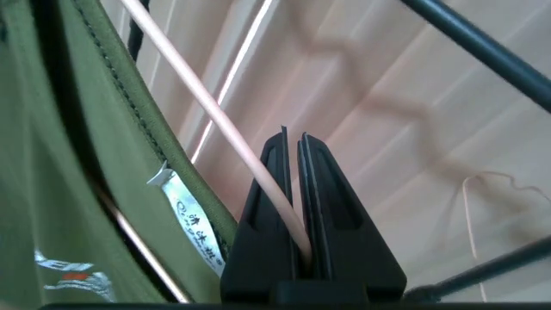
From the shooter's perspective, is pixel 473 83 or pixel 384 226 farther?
pixel 384 226

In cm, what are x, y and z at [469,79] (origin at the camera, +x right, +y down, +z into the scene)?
(31.5, -12.2, 44.1)

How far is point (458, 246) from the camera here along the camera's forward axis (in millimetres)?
601

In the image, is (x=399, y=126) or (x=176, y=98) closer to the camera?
(x=399, y=126)

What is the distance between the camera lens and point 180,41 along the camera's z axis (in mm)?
649

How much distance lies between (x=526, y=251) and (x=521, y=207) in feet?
0.775

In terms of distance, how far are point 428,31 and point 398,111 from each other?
14.0 cm

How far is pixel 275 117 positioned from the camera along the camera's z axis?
65.0cm

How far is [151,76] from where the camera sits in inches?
31.66

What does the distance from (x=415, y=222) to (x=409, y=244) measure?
7.5cm

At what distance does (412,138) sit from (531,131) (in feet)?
0.557

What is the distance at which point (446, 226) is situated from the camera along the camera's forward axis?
587 millimetres

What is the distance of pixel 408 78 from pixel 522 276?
0.498 meters

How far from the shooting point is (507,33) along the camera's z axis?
0.396m

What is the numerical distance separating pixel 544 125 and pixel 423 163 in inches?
7.15

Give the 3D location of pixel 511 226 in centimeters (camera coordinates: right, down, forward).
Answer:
(45.9, 13.5, 52.8)

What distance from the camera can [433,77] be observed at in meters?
0.460

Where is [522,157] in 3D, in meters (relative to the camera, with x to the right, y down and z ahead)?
(0.413, 0.002, 0.456)

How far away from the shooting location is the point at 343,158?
0.623m

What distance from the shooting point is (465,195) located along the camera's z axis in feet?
1.750

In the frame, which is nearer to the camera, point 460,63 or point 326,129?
point 460,63
